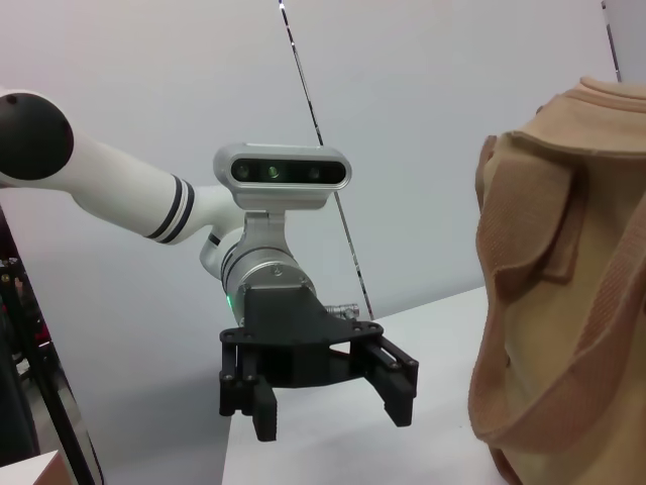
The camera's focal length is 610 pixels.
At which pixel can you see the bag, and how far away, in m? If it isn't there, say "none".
[564, 303], 0.31 m
